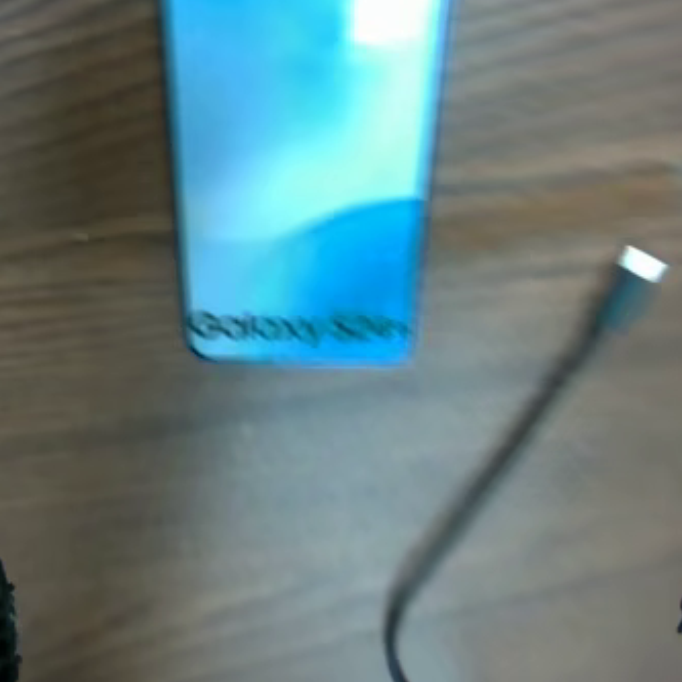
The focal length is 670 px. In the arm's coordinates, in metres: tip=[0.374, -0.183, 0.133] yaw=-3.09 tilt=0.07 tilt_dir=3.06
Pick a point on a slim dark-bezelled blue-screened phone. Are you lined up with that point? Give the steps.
Slim dark-bezelled blue-screened phone: pixel (304, 66)
Spot straight below the gripper: (304, 282)
Gap right in the picture: about 0.001 m
Gap up in the picture: about 0.062 m
Picture right, in the arm's axes = (cos(yaw), sin(yaw)) = (cos(-3.09), sin(-3.09)) = (-0.999, -0.052)
Picture up, in the arm's axes = (-sin(yaw), cos(yaw)) = (0.052, -0.999)
Move = gap right * picture right + gap up * picture up = 0.001 * (-0.999, -0.052) + 0.062 * (0.052, -0.999) = (0.002, -0.062) m
Target = tip + move = (0.374, -0.183) + (0.002, -0.062) = (0.376, -0.245) m
Length of the move = sqrt(0.002^2 + (-0.062)^2) = 0.062 m
Lined up (within 0.02 m)? 0.062 >= 0.02, so no
